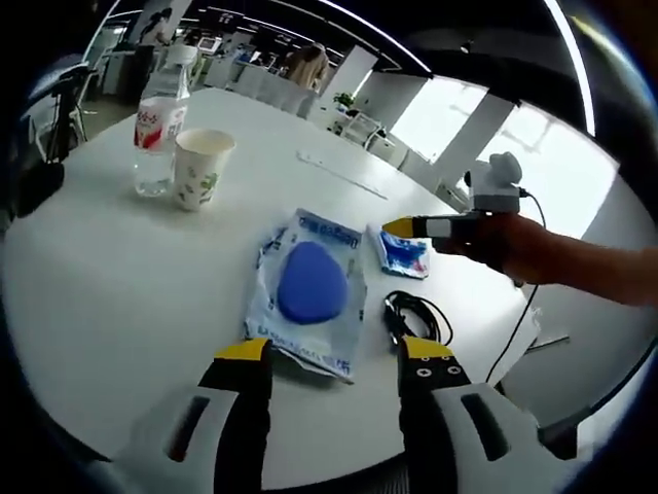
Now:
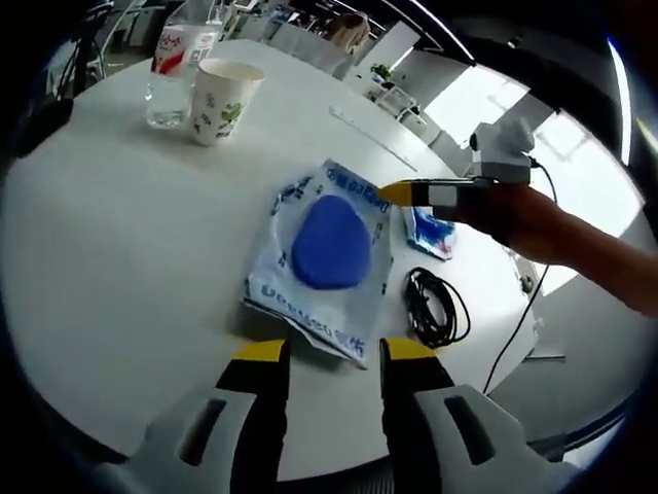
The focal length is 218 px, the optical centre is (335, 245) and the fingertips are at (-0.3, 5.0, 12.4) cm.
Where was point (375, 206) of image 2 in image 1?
[346, 244]
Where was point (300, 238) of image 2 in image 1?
[283, 283]
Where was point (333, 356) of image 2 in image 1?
[322, 375]
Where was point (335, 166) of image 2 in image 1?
[306, 214]
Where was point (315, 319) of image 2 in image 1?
[304, 348]
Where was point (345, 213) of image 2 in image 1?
[319, 255]
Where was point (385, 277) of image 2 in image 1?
[361, 305]
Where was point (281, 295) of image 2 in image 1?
[273, 332]
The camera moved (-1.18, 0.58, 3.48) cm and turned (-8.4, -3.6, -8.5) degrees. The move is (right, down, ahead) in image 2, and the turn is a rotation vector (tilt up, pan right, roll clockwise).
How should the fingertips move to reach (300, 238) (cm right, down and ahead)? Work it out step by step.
Same point in image 1: (283, 283)
Lens distortion: small
Without the rotation = (283, 283) rotated by (8.4, 3.6, 8.5) degrees = (295, 244)
Parallax in y = 244 - 238 = 6 px, too small to triangulate
Depth by eye ~ 17.3 cm
Right of the camera = (x - centre x) * depth / focal length = (300 - 335) * 17.3 / 218 = -2.8 cm
Down from the camera = (y - centre y) * depth / focal length = (238 - 245) * 17.3 / 218 = -0.6 cm
From the fingertips = (right, down, depth) - fingertips = (-2.8, -0.6, 17.3) - (-0.3, 5.0, 12.4) = (-2.5, -5.6, 4.9) cm
Between the fingers? no
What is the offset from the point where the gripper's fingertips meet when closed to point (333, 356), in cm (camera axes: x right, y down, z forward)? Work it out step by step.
Same point in image 1: (322, 375)
Lens distortion: too large to triangulate
Depth by eye ~ 14.3 cm
Right of the camera ~ -0.2 cm
Down from the camera ~ 8.0 cm
From the fingertips = (right, down, depth) - fingertips = (-0.2, 8.0, 14.3) - (-0.3, 5.0, 12.4) = (0.1, 3.0, 1.9) cm
Between the fingers? no
